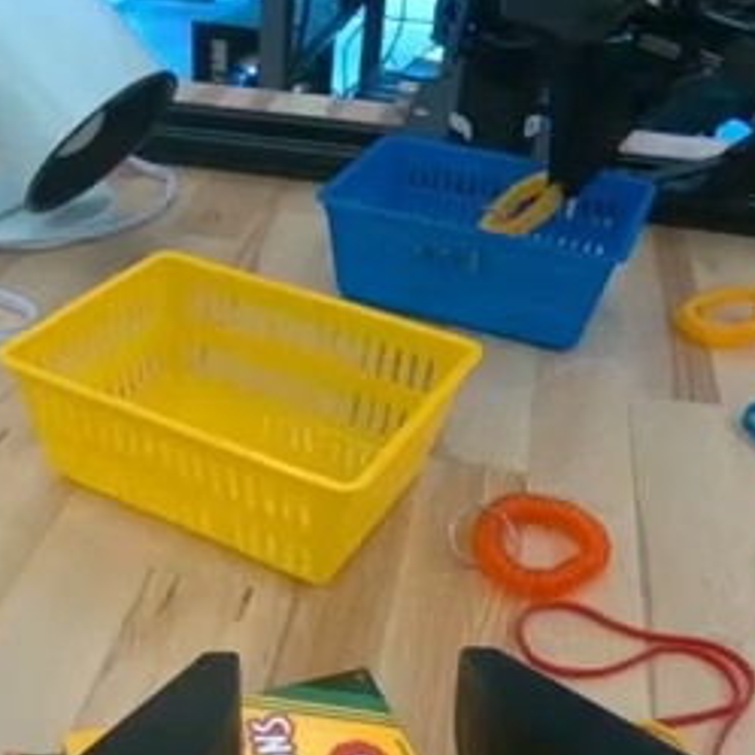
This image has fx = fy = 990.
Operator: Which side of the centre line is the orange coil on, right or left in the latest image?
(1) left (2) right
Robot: (2)
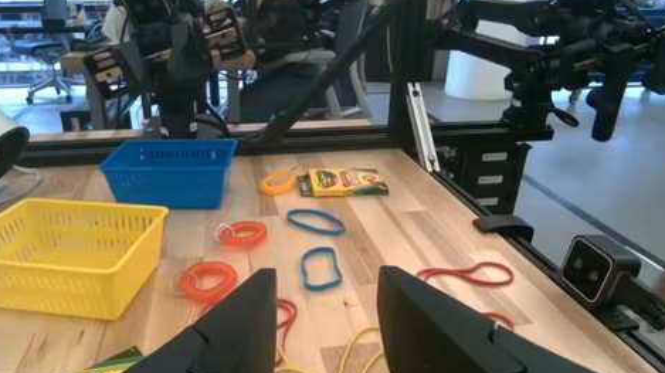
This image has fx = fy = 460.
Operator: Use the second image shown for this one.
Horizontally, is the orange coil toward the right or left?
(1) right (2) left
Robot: (2)
